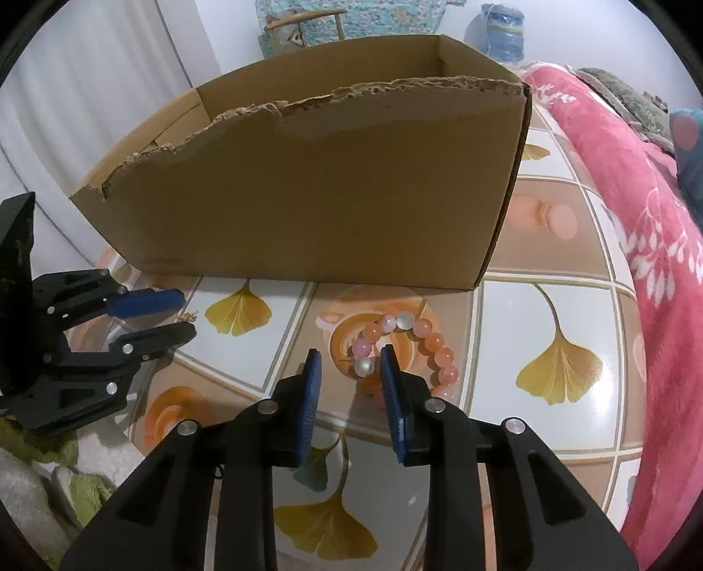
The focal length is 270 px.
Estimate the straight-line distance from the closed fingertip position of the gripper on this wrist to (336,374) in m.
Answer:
0.009

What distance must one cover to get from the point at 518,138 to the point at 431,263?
0.07 meters

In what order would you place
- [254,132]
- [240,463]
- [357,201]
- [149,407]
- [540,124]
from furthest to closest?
[540,124] > [149,407] > [357,201] > [254,132] > [240,463]

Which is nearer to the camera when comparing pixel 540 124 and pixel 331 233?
pixel 331 233

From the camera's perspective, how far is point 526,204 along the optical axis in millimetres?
156

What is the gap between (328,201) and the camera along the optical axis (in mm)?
104

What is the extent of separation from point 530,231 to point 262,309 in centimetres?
18.1

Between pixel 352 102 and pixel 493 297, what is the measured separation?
12.0 cm

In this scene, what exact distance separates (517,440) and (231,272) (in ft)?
0.60

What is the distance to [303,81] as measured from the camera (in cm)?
22.4

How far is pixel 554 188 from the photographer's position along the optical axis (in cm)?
15.4

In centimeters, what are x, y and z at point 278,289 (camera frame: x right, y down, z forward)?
(-4.4, -0.1, 16.7)

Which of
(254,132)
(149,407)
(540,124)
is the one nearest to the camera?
(254,132)

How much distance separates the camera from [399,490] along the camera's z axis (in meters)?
0.10

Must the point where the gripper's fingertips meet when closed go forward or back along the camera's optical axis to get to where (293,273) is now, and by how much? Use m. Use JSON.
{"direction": "forward", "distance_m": 0.031}

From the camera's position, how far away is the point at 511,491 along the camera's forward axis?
1.74 inches

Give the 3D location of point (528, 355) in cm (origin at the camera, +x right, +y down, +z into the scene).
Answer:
(9.1, 3.2, 11.1)

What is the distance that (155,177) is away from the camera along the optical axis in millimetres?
99

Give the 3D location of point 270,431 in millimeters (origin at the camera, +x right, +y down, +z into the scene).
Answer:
(-22, 40, 68)

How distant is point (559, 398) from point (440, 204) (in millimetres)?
108

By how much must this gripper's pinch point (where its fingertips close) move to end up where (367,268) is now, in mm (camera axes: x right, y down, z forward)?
(9, -49, 12)

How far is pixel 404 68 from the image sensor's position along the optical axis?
0.20 metres

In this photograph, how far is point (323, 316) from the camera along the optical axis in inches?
5.97

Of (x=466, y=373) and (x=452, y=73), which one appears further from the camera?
(x=452, y=73)

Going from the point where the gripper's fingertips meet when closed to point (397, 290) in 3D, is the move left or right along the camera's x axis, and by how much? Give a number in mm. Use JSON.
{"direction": "right", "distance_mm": 27}

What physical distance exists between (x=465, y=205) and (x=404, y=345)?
0.243 feet

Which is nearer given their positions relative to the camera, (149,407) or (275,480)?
(275,480)
